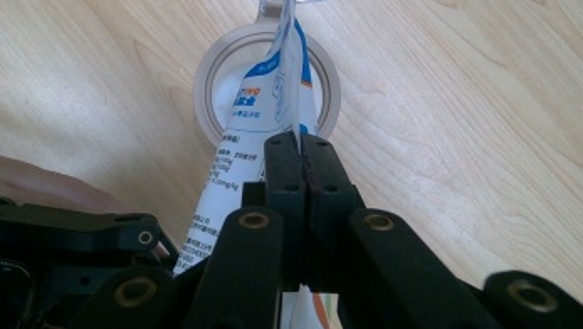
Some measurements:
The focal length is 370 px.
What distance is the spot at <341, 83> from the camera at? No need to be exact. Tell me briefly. 292 millimeters or so.
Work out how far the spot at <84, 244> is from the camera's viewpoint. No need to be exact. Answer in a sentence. I'd say 107 millimeters.
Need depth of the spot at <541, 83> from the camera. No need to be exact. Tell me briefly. Roughly 315 millimeters.
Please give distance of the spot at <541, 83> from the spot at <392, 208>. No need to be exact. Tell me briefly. Around 165 millimeters.
